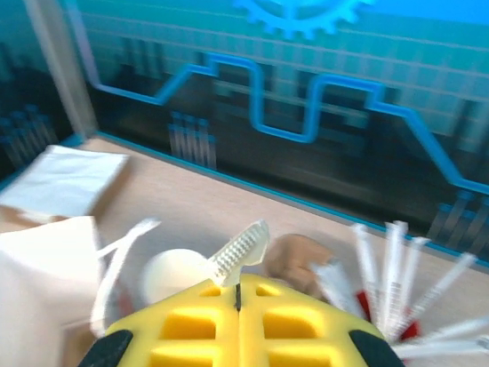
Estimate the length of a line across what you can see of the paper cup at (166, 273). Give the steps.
Physical size ~ 8.8 cm
Edges: (139, 286), (203, 256)
Size in pixels = sqrt((203 - 139)**2 + (286 - 256)**2) = 71 px
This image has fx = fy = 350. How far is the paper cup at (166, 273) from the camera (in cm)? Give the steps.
Distance from the camera = focal length * physical size / size in pixels = 350 * 8.8 / 71 = 43.4 cm
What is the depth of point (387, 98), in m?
0.570
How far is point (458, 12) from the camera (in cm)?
46.1
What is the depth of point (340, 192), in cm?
72.5
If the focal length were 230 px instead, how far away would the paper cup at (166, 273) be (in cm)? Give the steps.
Distance from the camera = focal length * physical size / size in pixels = 230 * 8.8 / 71 = 28.5 cm
